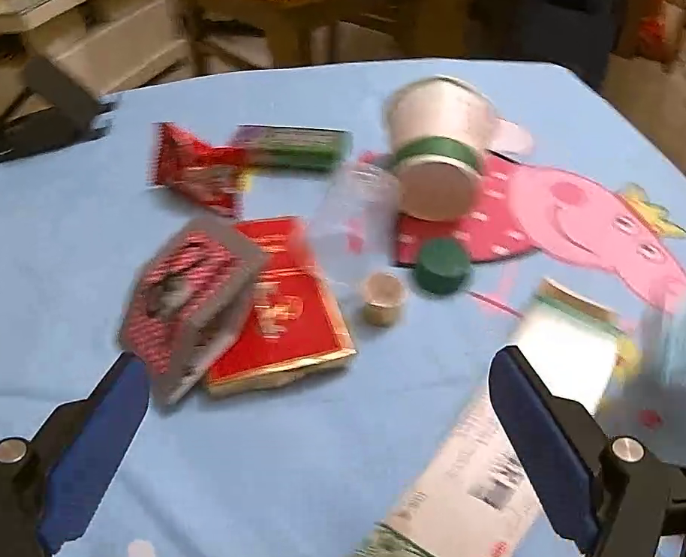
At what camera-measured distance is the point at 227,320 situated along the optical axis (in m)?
0.20

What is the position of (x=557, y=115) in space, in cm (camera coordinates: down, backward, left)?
(-14.2, -36.6, -19.6)

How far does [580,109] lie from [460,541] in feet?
1.29

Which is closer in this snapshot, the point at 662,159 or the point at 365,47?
the point at 662,159

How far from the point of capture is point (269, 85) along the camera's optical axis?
38.5 cm

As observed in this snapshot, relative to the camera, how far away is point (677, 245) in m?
0.26

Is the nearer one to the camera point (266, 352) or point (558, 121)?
point (266, 352)

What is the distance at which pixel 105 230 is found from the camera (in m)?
0.27

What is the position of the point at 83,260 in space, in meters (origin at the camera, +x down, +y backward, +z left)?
(-0.008, -0.255, 0.161)

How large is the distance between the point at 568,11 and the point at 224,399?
1515 mm

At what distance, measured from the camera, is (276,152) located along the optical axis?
0.30 m

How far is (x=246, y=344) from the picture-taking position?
20.5 centimetres

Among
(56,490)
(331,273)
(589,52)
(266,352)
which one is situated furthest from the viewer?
(589,52)

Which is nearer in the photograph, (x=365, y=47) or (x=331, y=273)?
(x=331, y=273)

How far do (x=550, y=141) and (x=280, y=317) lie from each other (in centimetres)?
26.5

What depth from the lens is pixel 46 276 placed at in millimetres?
246

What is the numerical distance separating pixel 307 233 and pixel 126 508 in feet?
0.58

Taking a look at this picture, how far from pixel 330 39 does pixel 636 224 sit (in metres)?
1.29

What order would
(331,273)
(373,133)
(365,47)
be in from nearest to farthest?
(331,273)
(373,133)
(365,47)

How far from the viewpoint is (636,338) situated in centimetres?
21.3

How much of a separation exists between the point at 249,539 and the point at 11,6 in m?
1.38

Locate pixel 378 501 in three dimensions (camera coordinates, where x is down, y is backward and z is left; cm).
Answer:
(9.2, -17.3, -1.5)

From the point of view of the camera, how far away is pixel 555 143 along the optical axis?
1.103ft
